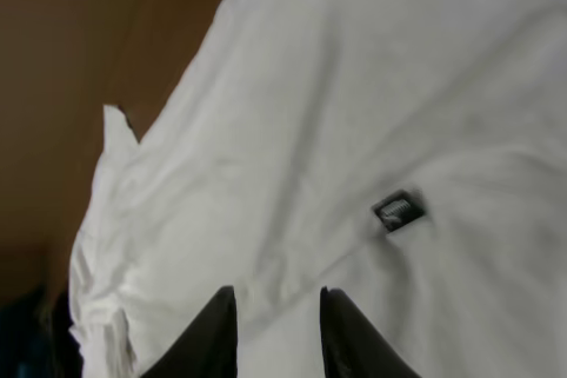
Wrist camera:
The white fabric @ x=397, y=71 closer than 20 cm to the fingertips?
Yes
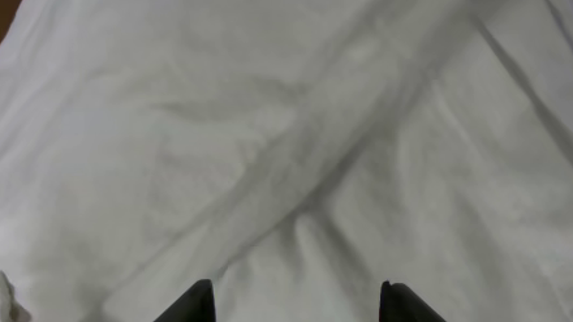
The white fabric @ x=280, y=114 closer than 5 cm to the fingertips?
No
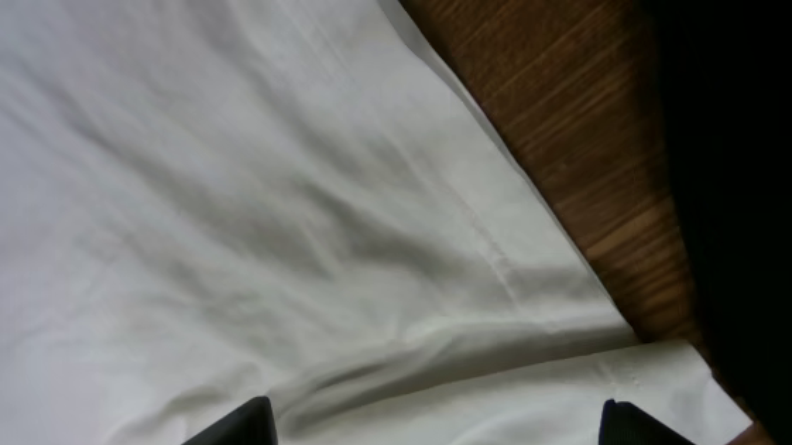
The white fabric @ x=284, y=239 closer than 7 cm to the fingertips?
No
